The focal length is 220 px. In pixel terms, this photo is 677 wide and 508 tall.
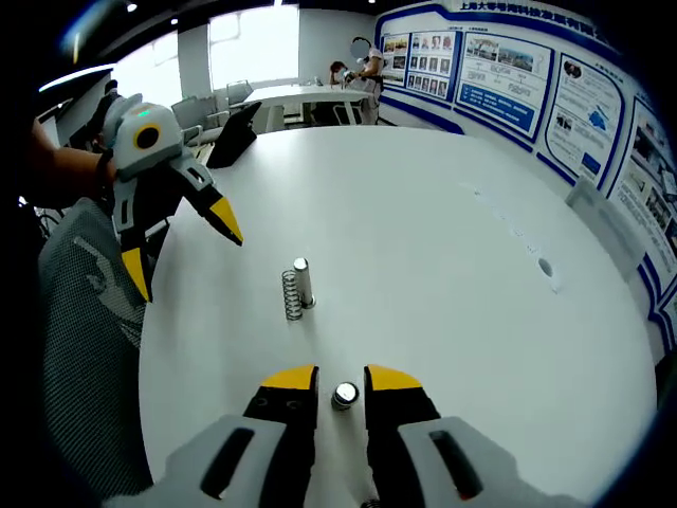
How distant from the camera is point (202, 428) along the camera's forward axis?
12.4 centimetres

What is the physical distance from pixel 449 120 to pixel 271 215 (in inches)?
112.94

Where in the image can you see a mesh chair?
(90, 318)

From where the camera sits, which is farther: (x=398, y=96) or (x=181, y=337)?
(x=398, y=96)

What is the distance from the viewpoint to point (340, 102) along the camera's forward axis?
181.1 centimetres

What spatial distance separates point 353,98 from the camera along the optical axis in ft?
5.49

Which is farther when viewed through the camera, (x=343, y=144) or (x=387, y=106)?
(x=387, y=106)

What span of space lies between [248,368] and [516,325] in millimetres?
298

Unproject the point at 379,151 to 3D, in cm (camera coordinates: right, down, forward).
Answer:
(9.1, -27.2, 50.3)

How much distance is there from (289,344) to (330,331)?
40mm

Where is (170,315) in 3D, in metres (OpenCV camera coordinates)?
(-0.194, 0.062, 0.192)

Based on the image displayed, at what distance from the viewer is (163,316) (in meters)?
0.19

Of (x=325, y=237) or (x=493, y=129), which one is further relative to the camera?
(x=493, y=129)

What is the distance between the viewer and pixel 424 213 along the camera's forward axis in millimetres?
334

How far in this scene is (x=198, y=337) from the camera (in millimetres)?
182

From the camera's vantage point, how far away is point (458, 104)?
6.173ft

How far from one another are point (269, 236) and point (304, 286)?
0.12 meters

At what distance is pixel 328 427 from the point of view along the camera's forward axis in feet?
0.47
